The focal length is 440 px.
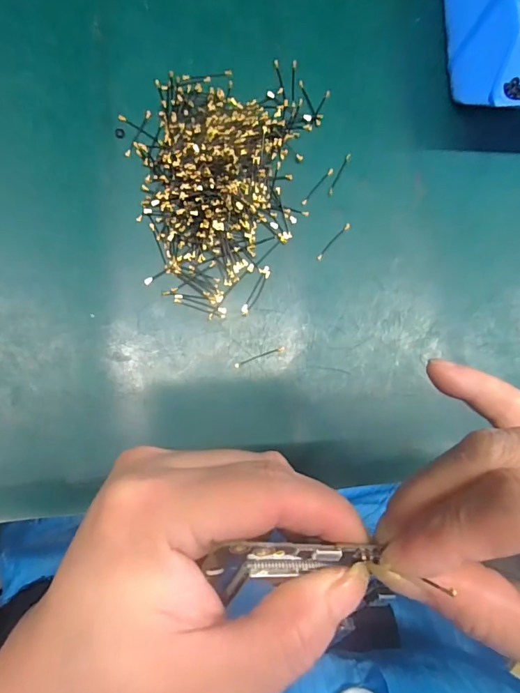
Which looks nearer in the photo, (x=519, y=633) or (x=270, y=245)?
(x=519, y=633)

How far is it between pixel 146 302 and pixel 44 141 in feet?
0.325

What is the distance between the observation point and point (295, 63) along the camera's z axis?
0.244 meters

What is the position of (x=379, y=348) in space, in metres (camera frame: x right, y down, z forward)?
(0.065, 0.001, 0.238)

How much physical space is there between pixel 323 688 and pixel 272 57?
0.300 m

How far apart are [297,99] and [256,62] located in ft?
0.100

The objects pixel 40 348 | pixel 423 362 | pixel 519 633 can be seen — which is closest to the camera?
pixel 519 633

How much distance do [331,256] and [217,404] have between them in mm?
100

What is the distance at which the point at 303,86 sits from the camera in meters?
0.244

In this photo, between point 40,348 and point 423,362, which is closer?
point 40,348

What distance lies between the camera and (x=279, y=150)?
235 mm

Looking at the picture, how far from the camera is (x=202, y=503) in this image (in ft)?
0.363

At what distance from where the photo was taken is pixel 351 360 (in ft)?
0.772

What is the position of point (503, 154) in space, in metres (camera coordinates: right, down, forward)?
(0.148, -0.117, 0.265)

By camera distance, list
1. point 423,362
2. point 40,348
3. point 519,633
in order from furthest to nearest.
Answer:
point 423,362
point 40,348
point 519,633

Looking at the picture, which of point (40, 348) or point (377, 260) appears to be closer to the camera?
point (40, 348)

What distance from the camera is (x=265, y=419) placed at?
227 millimetres

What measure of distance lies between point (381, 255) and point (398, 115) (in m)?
0.085

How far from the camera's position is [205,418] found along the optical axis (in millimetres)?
224

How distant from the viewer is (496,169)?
0.265m

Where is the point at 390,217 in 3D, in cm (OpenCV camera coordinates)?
(7.4, -7.3, 24.6)

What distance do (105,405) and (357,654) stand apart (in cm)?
15.6

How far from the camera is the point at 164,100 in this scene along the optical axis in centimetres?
23.1
